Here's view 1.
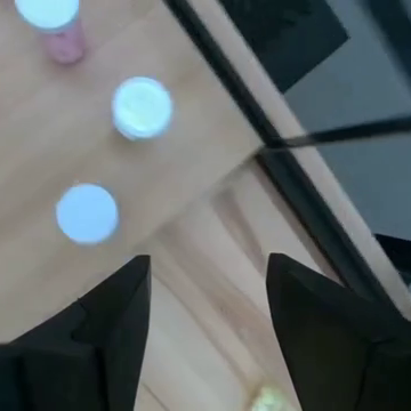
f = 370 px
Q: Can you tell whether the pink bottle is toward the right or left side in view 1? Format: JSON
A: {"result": "left"}
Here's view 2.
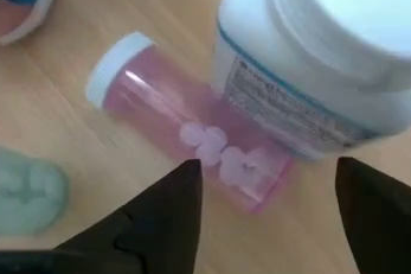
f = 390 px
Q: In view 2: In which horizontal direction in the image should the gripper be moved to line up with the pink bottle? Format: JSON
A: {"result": "left"}
